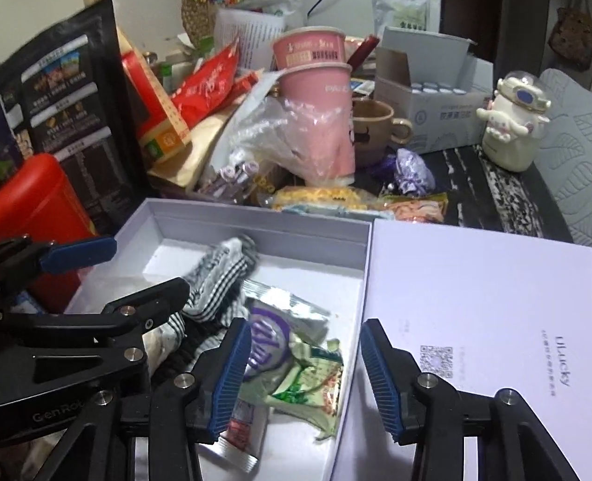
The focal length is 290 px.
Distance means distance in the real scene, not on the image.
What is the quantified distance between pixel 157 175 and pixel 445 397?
30.4 cm

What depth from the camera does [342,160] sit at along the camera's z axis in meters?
0.289

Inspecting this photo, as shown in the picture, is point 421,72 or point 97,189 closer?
point 97,189

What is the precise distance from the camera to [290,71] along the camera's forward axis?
252 millimetres

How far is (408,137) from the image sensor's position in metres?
0.352

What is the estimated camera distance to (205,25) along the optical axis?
15.41 inches

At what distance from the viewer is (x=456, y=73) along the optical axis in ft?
1.328

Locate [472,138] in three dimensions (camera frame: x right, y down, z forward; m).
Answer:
(0.310, -0.183, 0.415)

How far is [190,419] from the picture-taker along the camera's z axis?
0.206ft

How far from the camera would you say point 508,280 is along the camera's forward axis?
154 millimetres

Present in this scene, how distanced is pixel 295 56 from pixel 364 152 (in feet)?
0.500

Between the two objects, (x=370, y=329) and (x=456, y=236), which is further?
(x=456, y=236)

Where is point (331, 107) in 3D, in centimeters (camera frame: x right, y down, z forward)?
(3.4, -13.2, 26.2)

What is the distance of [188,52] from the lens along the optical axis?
17.93 inches

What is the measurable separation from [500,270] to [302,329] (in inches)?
5.64

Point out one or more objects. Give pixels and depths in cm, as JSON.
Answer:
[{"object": "cream figurine jar", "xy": [514, 127], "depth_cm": 30.0}]

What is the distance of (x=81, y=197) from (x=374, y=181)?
13.73 inches

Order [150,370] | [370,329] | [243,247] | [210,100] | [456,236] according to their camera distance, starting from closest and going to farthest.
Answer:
1. [370,329]
2. [150,370]
3. [456,236]
4. [243,247]
5. [210,100]
